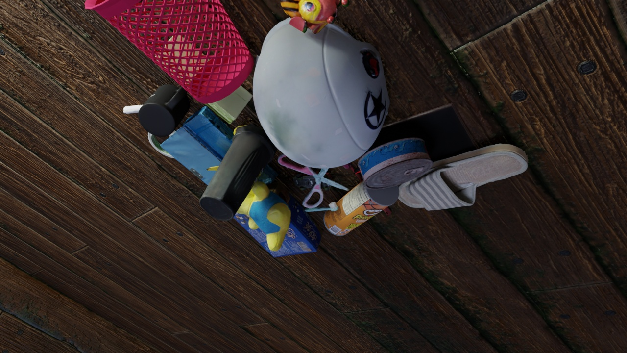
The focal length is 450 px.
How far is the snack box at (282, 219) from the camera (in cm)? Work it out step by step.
Edge pixels: (251, 189), (315, 252)
Actual size across the line of sight: about 23.0 cm
Size in the image = sqrt((315 - 251)^2 + (252 - 189)^2) = 90 px
Depth = focal length * actual size / size in the image = 450 * 23.0 / 90 = 115.0 cm
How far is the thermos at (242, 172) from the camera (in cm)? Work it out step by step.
Edge pixels: (262, 129), (215, 219)
Actual size across the line of sight: about 20.5 cm
Size in the image = sqrt((262 - 215)^2 + (219 - 129)^2) = 102 px
Depth = focal length * actual size / size in the image = 450 * 20.5 / 102 = 90.4 cm
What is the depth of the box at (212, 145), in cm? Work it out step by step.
Edge pixels: (194, 113), (271, 183)
Actual size across the line of sight: about 24.3 cm
Size in the image = sqrt((271 - 194)^2 + (183 - 113)^2) = 104 px
Depth = focal length * actual size / size in the image = 450 * 24.3 / 104 = 105.1 cm
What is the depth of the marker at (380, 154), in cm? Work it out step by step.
Edge pixels: (357, 166), (401, 142)
Actual size across the line of sight: about 9.9 cm
Size in the image = sqrt((401 - 357)^2 + (166 - 142)^2) = 50 px
Depth = focal length * actual size / size in the image = 450 * 9.9 / 50 = 89.1 cm
